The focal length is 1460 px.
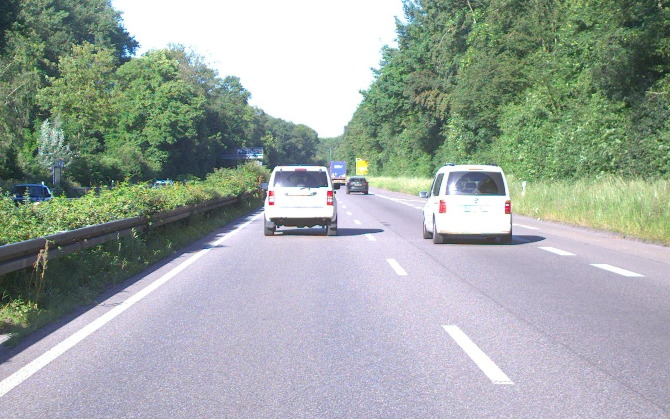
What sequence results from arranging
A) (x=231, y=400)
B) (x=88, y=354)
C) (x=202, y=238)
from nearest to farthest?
(x=231, y=400) → (x=88, y=354) → (x=202, y=238)

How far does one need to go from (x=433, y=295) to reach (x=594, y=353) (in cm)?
626

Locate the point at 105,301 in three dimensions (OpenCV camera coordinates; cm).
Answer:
(-271, 108, 1725)

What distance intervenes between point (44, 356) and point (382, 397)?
11.1ft

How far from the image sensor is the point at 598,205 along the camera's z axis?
4453 cm

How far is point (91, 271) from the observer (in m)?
19.3

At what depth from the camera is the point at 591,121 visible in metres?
63.8

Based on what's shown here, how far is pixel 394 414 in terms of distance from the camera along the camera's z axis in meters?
9.57

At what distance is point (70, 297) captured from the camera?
16417mm

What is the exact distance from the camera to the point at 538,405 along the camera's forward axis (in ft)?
32.7

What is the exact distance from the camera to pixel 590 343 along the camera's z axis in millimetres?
13748

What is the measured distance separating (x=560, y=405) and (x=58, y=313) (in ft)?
23.2

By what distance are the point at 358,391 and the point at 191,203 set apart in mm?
23252

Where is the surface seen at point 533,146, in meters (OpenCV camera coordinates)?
(9.90, -3.13, 72.91)

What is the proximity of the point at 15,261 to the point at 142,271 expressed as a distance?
636cm

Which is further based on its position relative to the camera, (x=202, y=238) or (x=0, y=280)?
(x=202, y=238)

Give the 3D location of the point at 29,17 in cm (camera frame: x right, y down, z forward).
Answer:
(-1354, -844, 6445)

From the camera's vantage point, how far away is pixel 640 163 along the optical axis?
1979 inches

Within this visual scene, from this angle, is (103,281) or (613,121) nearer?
(103,281)

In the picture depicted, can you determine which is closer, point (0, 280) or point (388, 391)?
point (388, 391)

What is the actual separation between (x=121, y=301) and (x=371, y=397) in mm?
7819

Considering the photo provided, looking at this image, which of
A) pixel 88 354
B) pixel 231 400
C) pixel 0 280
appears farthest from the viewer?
pixel 0 280

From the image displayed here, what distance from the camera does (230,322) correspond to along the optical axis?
15130mm
